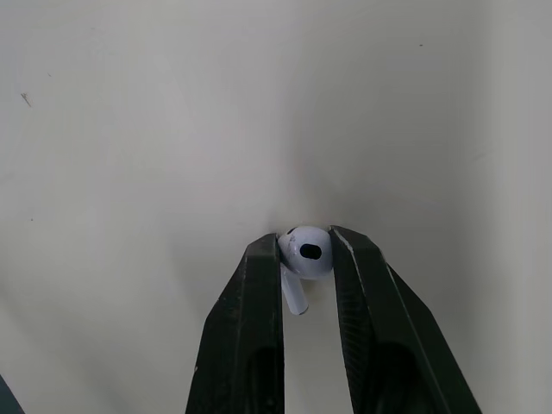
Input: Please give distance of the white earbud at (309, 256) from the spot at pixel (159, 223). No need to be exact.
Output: 5 cm
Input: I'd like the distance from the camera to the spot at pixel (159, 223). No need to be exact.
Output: Approximately 10 cm.
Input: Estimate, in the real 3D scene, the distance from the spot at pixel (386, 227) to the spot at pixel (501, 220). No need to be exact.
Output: It's about 3 cm.
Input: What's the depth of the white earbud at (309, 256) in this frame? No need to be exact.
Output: Estimated at 9 cm.
